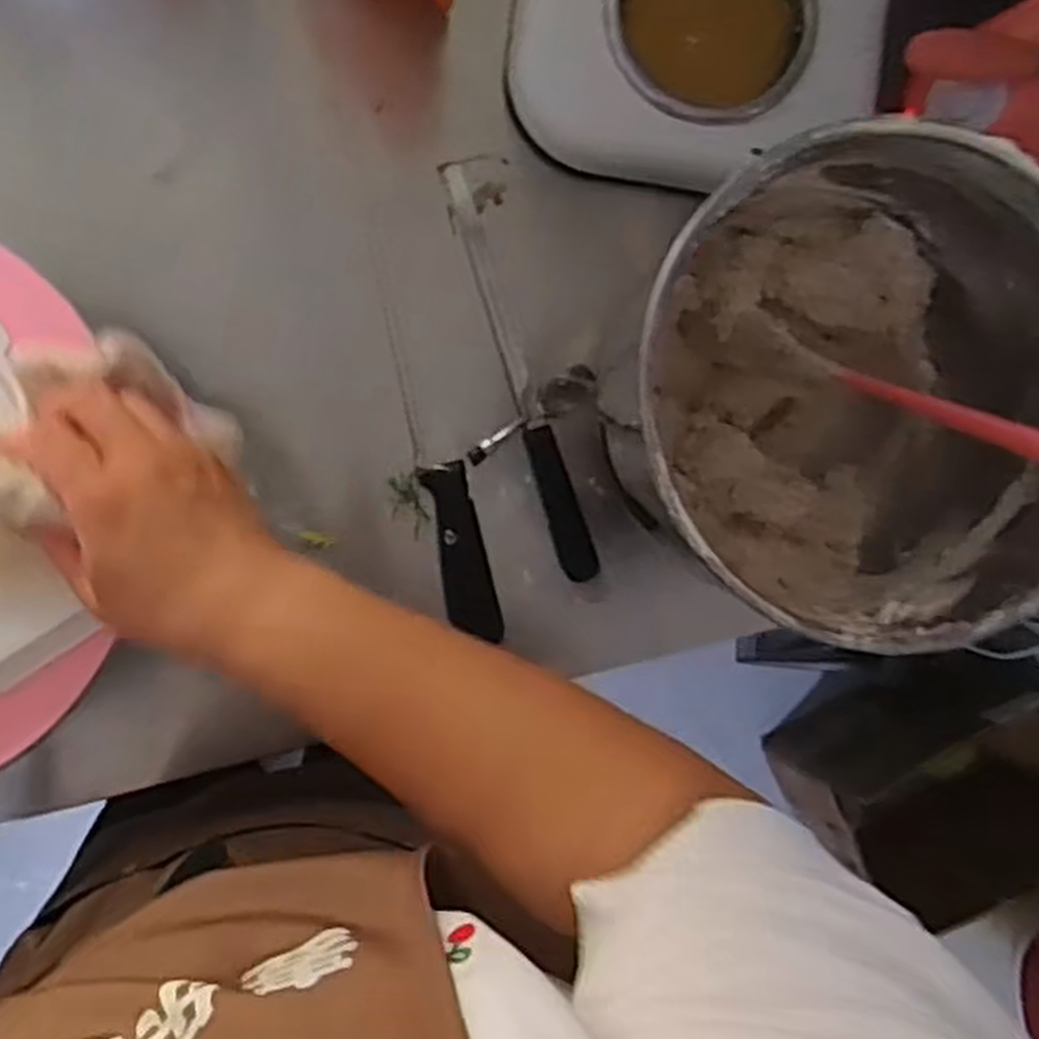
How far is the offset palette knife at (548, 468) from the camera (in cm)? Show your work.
Edge pixels: (468, 159), (575, 584)
True span across the line of sight: about 27.9 cm
Span in pixels = sqrt((575 - 468)^2 + (584 - 159)^2) = 438 px
Focal length: about 980 px
Distance = focal length * true span / span in pixels = 980 * 27.9 / 438 = 62.4 cm
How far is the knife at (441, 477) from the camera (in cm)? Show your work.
Edge pixels: (376, 251), (499, 644)
True span across the line of sight: about 25.7 cm
Span in pixels = sqrt((499 - 376)^2 + (644 - 251)^2) = 412 px
Distance = focal length * true span / span in pixels = 980 * 25.7 / 412 = 61.1 cm
